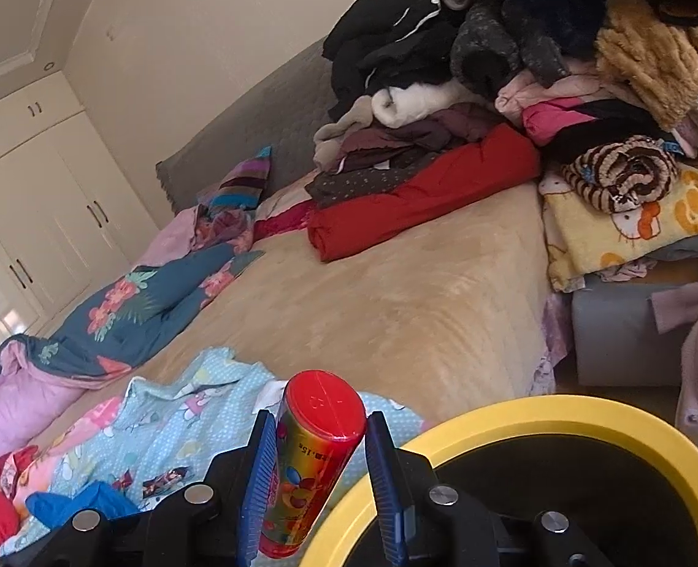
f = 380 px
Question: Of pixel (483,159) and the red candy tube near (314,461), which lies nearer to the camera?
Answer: The red candy tube near (314,461).

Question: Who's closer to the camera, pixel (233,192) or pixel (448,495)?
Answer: Pixel (448,495).

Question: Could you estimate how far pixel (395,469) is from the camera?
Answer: 87 millimeters.

